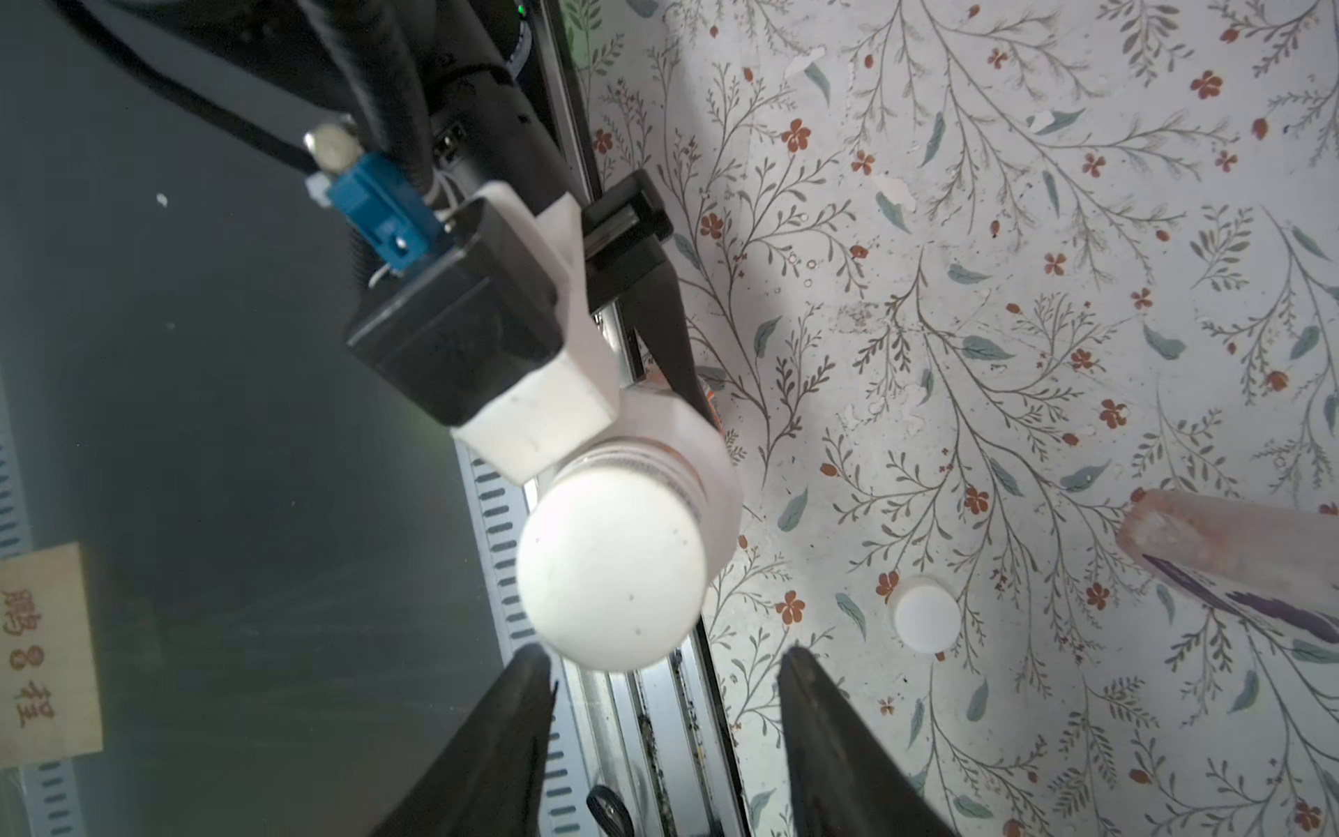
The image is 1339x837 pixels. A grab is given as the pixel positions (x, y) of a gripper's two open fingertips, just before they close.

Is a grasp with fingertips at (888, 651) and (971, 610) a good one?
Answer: Yes

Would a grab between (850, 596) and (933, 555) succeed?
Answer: No

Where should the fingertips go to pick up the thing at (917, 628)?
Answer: [[891, 651], [953, 572]]

